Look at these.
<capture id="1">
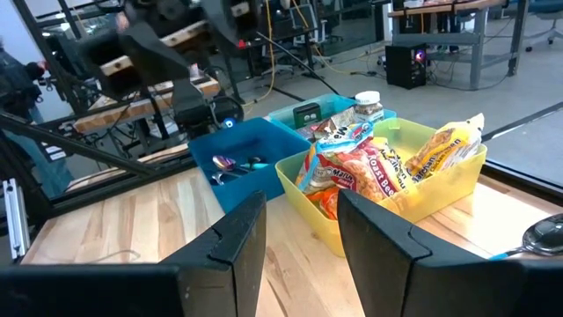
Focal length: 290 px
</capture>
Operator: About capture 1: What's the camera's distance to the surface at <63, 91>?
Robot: 60.3 inches
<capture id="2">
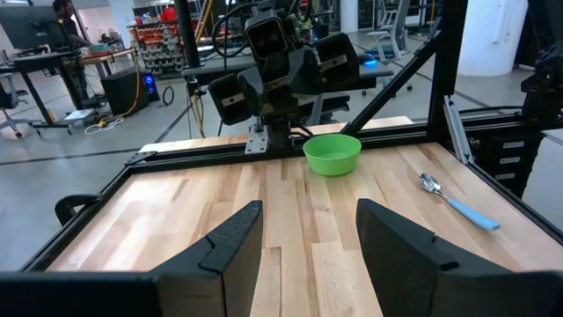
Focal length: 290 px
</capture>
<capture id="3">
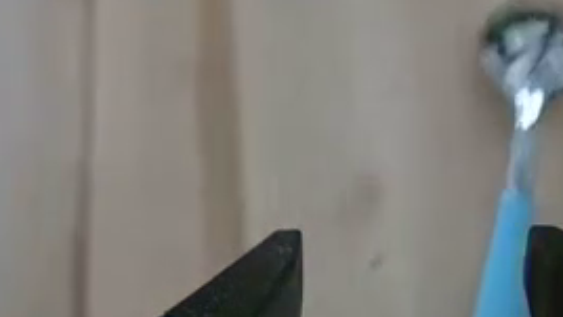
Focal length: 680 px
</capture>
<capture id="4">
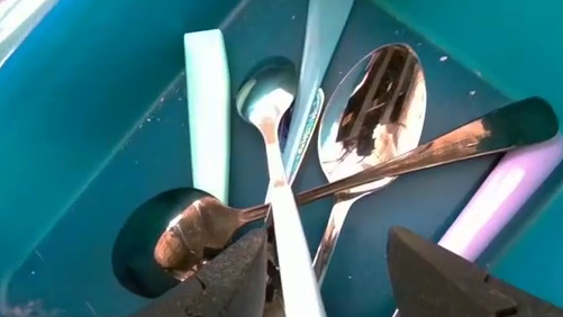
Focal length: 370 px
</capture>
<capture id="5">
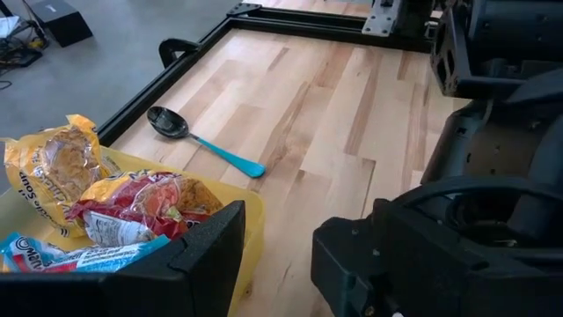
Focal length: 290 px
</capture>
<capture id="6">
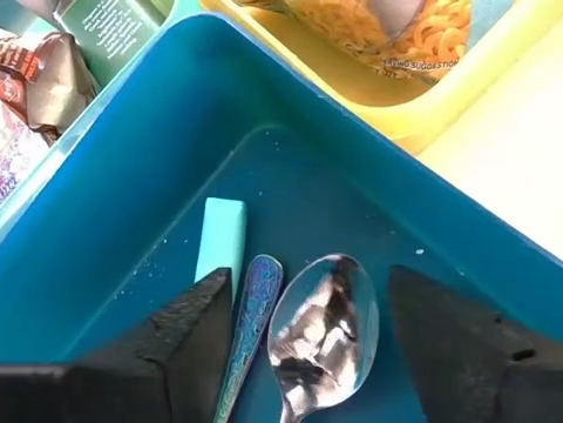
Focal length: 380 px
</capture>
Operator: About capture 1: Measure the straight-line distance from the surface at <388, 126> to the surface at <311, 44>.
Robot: 185.7 inches
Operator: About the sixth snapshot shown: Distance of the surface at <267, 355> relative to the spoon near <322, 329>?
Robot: 1.4 inches
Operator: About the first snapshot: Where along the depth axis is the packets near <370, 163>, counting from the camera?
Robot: 13.5 inches
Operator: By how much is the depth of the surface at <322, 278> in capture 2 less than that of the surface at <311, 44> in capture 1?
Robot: 177.0 inches
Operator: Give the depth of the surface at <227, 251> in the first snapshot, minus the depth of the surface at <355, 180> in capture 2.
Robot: -19.1 inches
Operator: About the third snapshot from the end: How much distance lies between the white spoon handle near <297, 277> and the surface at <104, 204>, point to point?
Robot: 4.4 inches
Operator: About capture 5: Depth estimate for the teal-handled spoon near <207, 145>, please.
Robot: 15.5 inches
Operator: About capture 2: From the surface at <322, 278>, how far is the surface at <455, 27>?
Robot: 20.8 inches
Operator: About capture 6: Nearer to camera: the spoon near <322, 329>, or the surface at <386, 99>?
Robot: the spoon near <322, 329>
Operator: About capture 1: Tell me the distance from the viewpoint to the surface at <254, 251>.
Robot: 3.2 inches
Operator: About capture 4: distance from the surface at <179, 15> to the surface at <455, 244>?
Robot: 6.0 inches
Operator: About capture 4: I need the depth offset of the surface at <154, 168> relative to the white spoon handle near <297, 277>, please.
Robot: 2.0 inches
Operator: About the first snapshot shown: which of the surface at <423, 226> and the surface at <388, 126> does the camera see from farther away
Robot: the surface at <388, 126>
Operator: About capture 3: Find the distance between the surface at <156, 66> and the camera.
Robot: 8.2 inches
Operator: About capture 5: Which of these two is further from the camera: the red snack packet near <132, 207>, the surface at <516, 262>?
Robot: the red snack packet near <132, 207>
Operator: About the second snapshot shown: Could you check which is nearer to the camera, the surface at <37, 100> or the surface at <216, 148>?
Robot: the surface at <216, 148>
